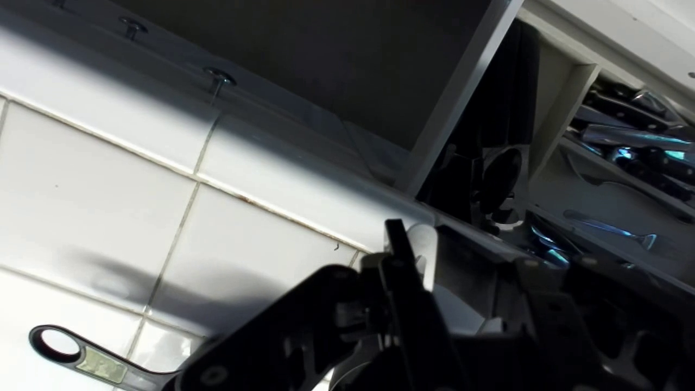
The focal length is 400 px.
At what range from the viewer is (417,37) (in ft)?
3.507

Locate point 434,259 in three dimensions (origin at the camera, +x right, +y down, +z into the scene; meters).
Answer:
(0.032, 0.023, 0.154)

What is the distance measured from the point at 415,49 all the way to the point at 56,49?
97.4 cm

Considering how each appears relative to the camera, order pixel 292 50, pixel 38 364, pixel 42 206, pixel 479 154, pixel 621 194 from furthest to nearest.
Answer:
pixel 292 50 > pixel 621 194 > pixel 479 154 > pixel 38 364 > pixel 42 206

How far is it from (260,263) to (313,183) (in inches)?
2.60

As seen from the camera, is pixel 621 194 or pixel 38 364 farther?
pixel 621 194

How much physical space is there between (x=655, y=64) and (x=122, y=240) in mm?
476

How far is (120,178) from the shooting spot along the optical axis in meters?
0.243

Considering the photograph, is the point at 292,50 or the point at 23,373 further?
the point at 292,50

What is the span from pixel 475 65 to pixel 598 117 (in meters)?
0.160

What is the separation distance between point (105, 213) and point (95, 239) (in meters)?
0.020

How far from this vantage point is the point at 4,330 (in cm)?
26.6

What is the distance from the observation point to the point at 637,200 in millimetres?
450

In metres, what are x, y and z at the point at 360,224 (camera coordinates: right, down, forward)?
(0.007, 0.017, 0.262)

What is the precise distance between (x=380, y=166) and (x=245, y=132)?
0.253m

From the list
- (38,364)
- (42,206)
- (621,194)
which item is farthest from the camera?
(621,194)

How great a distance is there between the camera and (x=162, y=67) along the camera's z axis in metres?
0.375

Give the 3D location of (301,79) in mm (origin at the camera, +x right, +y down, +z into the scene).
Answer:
(-133, -322, 1071)

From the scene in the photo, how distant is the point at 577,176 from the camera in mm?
433

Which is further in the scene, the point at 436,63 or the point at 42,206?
the point at 436,63

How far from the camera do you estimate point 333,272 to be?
0.120m

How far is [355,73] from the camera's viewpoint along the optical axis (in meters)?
1.081

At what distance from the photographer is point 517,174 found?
38.3 cm
